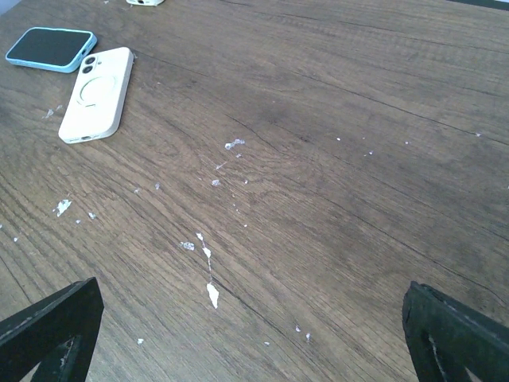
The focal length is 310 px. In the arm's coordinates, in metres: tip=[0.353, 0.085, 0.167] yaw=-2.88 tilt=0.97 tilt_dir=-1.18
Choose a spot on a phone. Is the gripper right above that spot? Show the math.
Phone: at (96, 103)
Spot straight below the gripper: (295, 341)
Gap right in the image ≈ -0.231 m
Gap up in the image ≈ 0.268 m
Image right, in the arm's axes = (cos(yaw), sin(yaw)) = (cos(-2.88), sin(-2.88)) = (-0.966, -0.259)
Image up, in the arm's axes = (-sin(yaw), cos(yaw)) = (0.259, -0.966)
Move = gap right × image right + gap up × image up = -0.231 × (-0.966, -0.259) + 0.268 × (0.259, -0.966) = (0.293, -0.199) m
Target = tip + move = (0.353, 0.085) + (0.293, -0.199) = (0.646, -0.114) m
Length of the move = √(0.293² + (-0.199)²) = 0.354 m
Lined up (within 0.02 m)? 0.354 ≥ 0.02, so no
